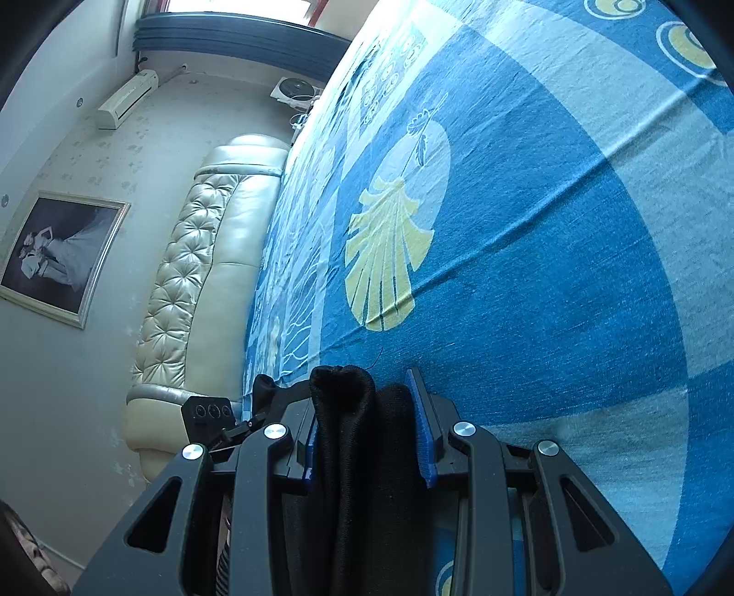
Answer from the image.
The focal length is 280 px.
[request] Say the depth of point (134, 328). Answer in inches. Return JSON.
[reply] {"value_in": 42.9}
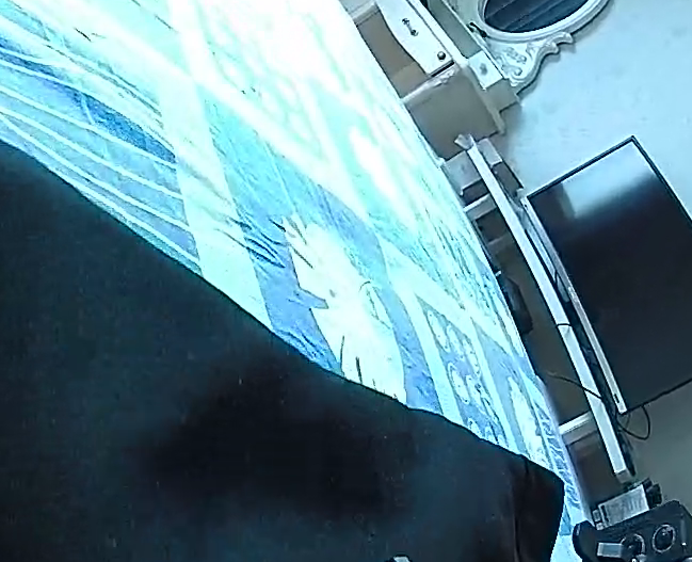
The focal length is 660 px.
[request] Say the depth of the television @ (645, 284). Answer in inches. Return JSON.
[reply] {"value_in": 78.3}
